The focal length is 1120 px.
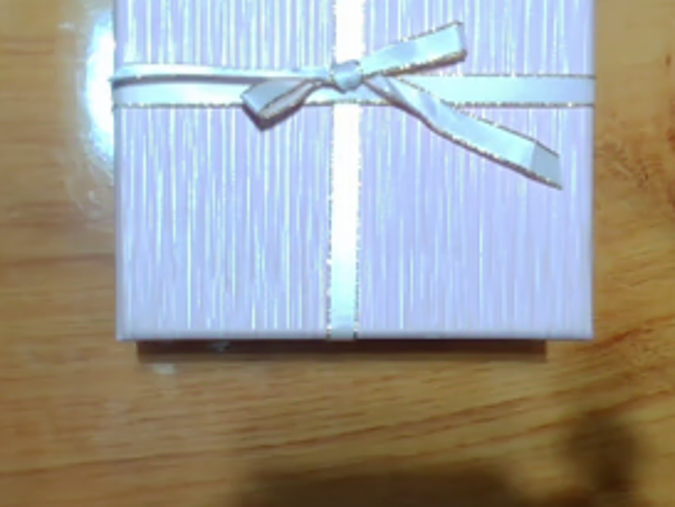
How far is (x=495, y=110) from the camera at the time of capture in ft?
1.165

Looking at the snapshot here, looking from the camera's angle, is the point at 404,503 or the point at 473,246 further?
the point at 404,503

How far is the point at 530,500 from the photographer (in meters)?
0.433

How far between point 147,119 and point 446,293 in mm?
108

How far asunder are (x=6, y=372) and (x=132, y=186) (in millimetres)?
114

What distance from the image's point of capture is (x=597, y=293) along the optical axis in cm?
43.5

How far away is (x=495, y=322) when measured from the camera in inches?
13.97

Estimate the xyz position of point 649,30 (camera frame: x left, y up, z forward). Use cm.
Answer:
(-11.6, 8.3, 43.7)

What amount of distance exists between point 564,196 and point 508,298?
36 millimetres

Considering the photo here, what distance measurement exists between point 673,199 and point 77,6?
0.236 meters

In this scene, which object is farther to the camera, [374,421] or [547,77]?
[374,421]

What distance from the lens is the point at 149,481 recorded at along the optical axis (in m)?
0.421

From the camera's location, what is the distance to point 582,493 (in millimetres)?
435

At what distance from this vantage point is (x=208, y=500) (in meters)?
0.423

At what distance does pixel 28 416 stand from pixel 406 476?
0.480 feet

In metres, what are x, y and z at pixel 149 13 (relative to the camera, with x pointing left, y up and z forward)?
(0.059, 0.075, 0.347)

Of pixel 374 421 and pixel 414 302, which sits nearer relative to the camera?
pixel 414 302

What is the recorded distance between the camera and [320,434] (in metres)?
0.426

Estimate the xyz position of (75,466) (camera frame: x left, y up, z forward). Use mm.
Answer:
(100, -81, 419)

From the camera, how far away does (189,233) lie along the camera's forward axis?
1.143 feet

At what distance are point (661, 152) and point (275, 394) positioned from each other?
0.564 feet
